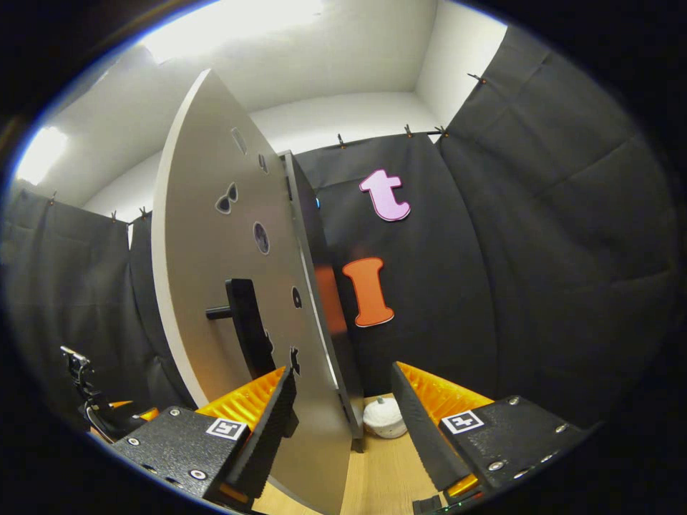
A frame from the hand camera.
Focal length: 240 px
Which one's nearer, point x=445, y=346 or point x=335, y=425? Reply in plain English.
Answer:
Point x=335, y=425 is closer to the camera.
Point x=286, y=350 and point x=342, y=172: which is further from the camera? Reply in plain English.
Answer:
I'd go with point x=342, y=172.
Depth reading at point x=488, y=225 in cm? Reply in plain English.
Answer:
About 69.0 cm.
